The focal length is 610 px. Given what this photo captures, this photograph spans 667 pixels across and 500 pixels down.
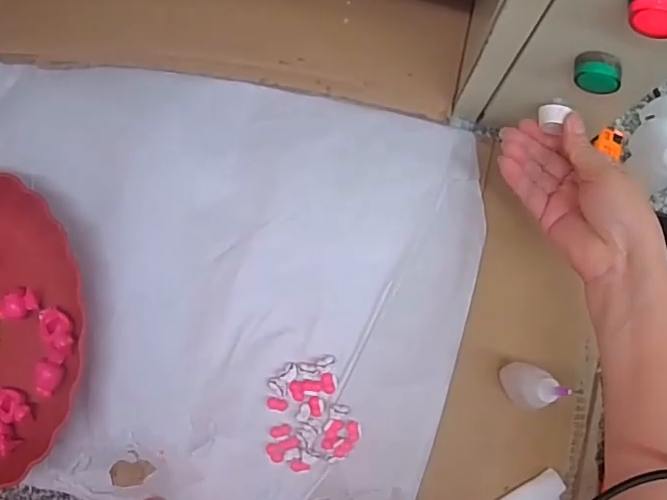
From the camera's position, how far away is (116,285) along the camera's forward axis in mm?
433

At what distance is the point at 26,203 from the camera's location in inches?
17.33

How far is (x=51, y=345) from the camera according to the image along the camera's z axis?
16.39 inches

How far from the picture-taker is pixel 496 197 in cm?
44.3

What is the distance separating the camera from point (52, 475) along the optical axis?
41.8 centimetres

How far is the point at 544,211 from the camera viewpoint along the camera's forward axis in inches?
15.37

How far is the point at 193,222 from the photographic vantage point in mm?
437

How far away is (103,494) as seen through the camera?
42.3 cm
